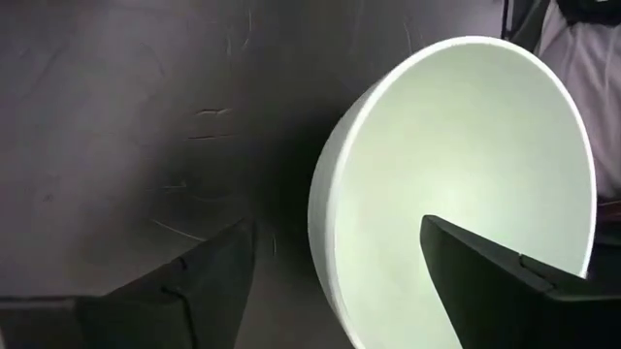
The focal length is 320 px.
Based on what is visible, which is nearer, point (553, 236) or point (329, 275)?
point (329, 275)

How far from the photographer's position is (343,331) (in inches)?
8.20

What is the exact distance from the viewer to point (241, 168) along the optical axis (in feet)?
0.577

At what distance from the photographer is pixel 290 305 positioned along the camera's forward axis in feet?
0.626

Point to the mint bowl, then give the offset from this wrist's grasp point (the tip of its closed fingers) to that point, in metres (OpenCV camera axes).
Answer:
(466, 166), offset (0.076, -0.025, 0.066)

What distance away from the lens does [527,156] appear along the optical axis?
15.7 centimetres

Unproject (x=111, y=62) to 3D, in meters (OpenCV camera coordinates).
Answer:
(-0.096, -0.055, 0.148)

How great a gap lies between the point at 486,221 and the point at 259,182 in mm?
128

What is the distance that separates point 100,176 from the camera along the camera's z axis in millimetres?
147

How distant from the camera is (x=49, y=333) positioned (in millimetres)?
36

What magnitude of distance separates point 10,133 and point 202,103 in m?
0.081

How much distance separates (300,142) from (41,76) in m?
0.127

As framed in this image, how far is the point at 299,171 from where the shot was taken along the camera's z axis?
7.53 inches

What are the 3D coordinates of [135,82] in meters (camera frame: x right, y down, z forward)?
(-0.087, -0.046, 0.153)

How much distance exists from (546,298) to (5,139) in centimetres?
19.3

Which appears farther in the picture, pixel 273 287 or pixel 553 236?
pixel 273 287

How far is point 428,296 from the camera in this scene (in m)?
0.165

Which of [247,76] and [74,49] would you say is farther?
[247,76]
